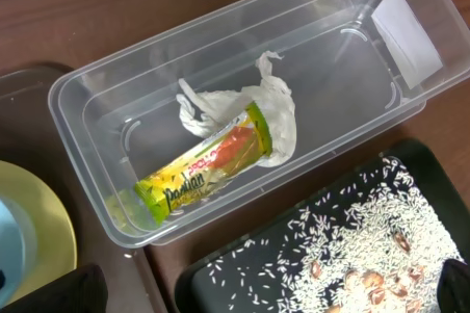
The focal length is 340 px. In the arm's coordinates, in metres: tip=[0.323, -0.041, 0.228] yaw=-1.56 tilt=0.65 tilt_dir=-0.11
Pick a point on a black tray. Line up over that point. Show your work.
Black tray: pixel (202, 303)
Spot straight below the gripper: (243, 256)
Gap right in the picture ≈ -0.037 m
Gap up in the picture ≈ -0.043 m
Picture right, in the arm's axes = (cos(yaw), sin(yaw)) = (cos(-1.56), sin(-1.56)) = (0.011, -1.000)
Picture up, in the arm's axes = (-sin(yaw), cos(yaw)) = (1.000, 0.011)
Move = gap right · picture right + gap up · picture up = -0.037 · (0.011, -1.000) + (-0.043) · (1.000, 0.011) = (-0.043, 0.037) m
New position = tip + move = (0.323, -0.041) + (-0.043, 0.037) = (0.280, -0.004) m
Length of the move = √((-0.043)² + 0.037²) = 0.057 m
Lined up already (within 0.02 m)? 0.057 ≥ 0.02, so no
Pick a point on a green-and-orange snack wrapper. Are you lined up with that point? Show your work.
Green-and-orange snack wrapper: pixel (202, 170)
Spot straight below the gripper: (243, 256)
Gap right in the picture ≈ -0.040 m
Gap up in the picture ≈ 0.077 m
Picture right, in the arm's axes = (cos(yaw), sin(yaw)) = (cos(-1.56), sin(-1.56)) = (0.011, -1.000)
Picture up, in the arm's axes = (-sin(yaw), cos(yaw)) = (1.000, 0.011)
Move = gap right · picture right + gap up · picture up = -0.040 · (0.011, -1.000) + 0.077 · (1.000, 0.011) = (0.077, 0.041) m
New position = tip + move = (0.323, -0.041) + (0.077, 0.041) = (0.400, 0.000) m
Length of the move = √(0.077² + 0.041²) = 0.087 m
Lined up (within 0.02 m)? 0.087 ≥ 0.02, so no
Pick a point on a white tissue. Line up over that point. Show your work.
White tissue: pixel (220, 105)
Spot straight below the gripper: (243, 256)
Gap right in the picture ≈ -0.025 m
Gap up in the picture ≈ 0.139 m
Picture right, in the arm's axes = (cos(yaw), sin(yaw)) = (cos(-1.56), sin(-1.56)) = (0.011, -1.000)
Picture up, in the arm's axes = (-sin(yaw), cos(yaw)) = (1.000, 0.011)
Move = gap right · picture right + gap up · picture up = -0.025 · (0.011, -1.000) + 0.139 · (1.000, 0.011) = (0.139, 0.027) m
New position = tip + move = (0.323, -0.041) + (0.139, 0.027) = (0.462, -0.014) m
Length of the move = √(0.139² + 0.027²) = 0.142 m
Lined up already (within 0.02 m)? 0.142 ≥ 0.02, so no
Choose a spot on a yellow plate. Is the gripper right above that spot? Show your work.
Yellow plate: pixel (1, 176)
Spot straight below the gripper: (243, 256)
Gap right in the picture ≈ -0.218 m
Gap up in the picture ≈ 0.069 m
Picture right, in the arm's axes = (cos(yaw), sin(yaw)) = (cos(-1.56), sin(-1.56)) = (0.011, -1.000)
Picture up, in the arm's axes = (-sin(yaw), cos(yaw)) = (1.000, 0.011)
Move = gap right · picture right + gap up · picture up = -0.218 · (0.011, -1.000) + 0.069 · (1.000, 0.011) = (0.067, 0.219) m
New position = tip + move = (0.323, -0.041) + (0.067, 0.219) = (0.390, 0.178) m
Length of the move = √(0.067² + 0.219²) = 0.229 m
Lined up (within 0.02 m)? 0.229 ≥ 0.02, so no
